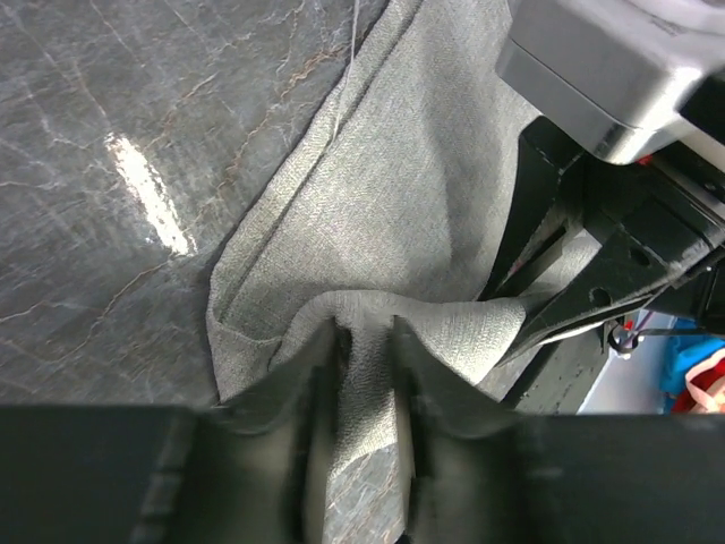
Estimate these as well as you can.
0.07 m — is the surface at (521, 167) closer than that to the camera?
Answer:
no
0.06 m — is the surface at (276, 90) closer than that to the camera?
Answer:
no
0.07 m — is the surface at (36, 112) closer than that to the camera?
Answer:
no
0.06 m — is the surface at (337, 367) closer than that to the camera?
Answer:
no
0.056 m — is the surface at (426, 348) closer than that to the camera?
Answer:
no
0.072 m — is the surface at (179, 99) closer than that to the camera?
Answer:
no
